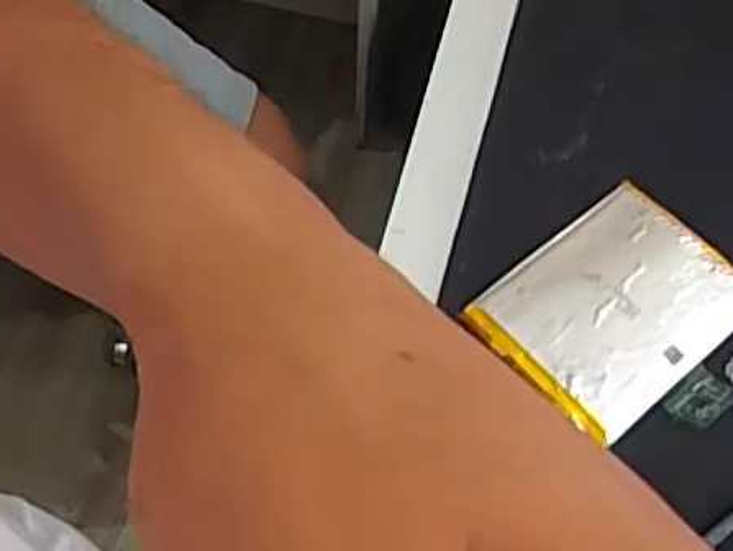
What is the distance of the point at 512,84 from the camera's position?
13.86 inches

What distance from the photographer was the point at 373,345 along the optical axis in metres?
0.136

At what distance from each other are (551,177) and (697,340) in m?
0.078

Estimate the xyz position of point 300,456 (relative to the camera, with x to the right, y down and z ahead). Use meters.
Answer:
(-0.008, 0.023, 0.123)

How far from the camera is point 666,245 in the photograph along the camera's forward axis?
0.316m

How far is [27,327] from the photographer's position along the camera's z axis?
142.4 centimetres

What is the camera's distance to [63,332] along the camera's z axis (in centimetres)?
142.1

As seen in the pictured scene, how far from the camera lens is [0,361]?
55.60 inches

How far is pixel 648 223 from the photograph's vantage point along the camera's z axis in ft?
1.049

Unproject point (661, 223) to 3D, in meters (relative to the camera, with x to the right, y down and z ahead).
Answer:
(0.100, -0.018, 0.319)

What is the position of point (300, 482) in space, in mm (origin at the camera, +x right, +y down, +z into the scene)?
(-8, 26, 120)

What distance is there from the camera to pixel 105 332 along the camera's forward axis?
1407mm

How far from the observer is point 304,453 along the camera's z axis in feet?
0.403
